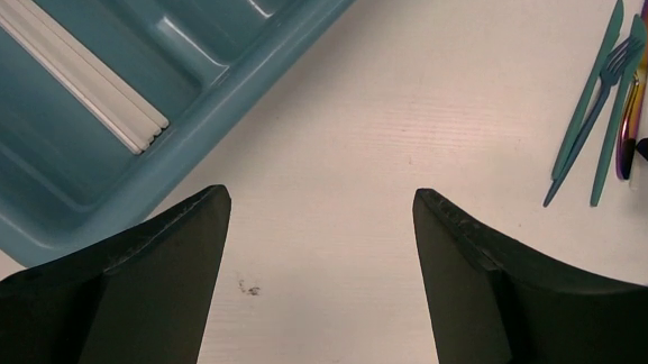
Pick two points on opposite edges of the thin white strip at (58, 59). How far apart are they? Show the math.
Physical size ≈ 2.7 cm
Edges: (49, 71), (77, 39)
Apparent size = √((77 − 49)² + (71 − 39)²) = 43 px
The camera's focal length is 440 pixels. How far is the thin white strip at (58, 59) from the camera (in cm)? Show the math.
Depth = focal length × physical size / apparent size = 440 × 2.7 / 43 = 27.6 cm
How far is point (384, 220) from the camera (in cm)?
35.0
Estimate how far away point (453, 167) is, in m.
0.365
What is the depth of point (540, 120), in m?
0.387
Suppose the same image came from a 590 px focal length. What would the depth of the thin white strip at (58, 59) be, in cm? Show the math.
Depth = focal length × physical size / apparent size = 590 × 2.7 / 43 = 37.0 cm
